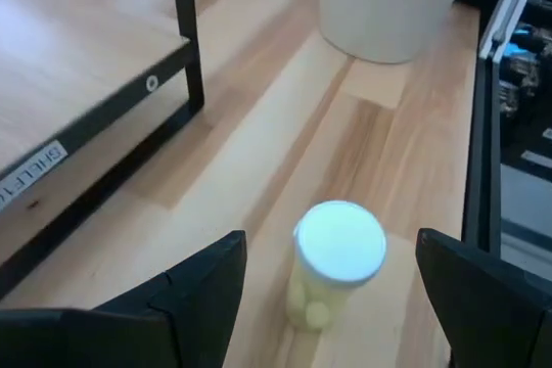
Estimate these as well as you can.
How far up or down in the gripper frame must the TCP shift to be aligned with the pale yellow bottle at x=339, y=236? Up by 1.2cm.
Quick one: depth of the pale yellow bottle? Around 9.1cm.
